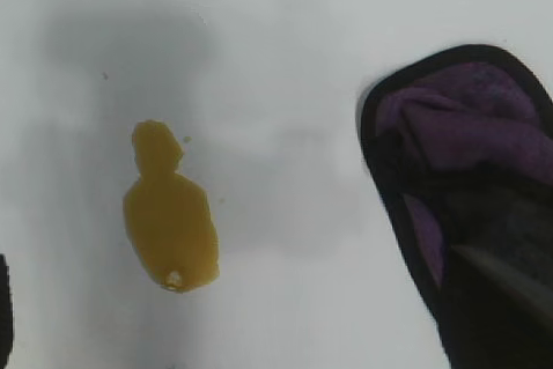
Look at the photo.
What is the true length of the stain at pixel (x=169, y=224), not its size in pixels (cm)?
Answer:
It's about 8.8 cm long.
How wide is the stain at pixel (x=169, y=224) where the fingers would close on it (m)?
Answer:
About 0.045 m, judging by the image.
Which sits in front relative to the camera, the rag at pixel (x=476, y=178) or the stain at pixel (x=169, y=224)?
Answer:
Closer: the rag
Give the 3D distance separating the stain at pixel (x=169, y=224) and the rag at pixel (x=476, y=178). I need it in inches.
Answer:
Around 5.5 in, point to point.
